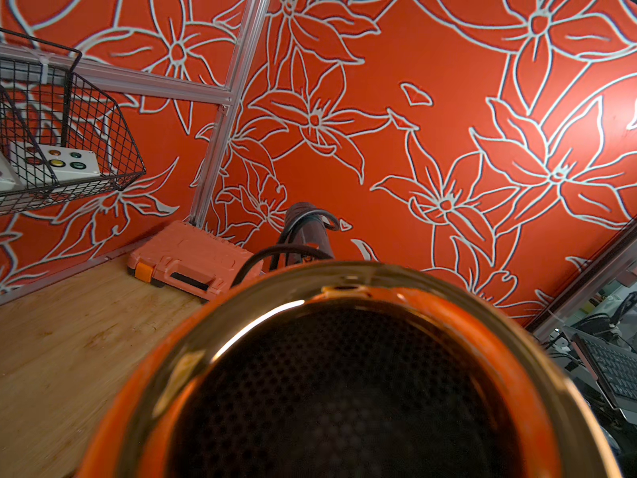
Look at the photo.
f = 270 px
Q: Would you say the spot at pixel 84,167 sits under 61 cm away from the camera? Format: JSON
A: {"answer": true}
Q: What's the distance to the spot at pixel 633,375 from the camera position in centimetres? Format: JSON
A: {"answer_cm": 54.2}
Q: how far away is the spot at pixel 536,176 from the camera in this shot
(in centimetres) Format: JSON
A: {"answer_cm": 57.1}
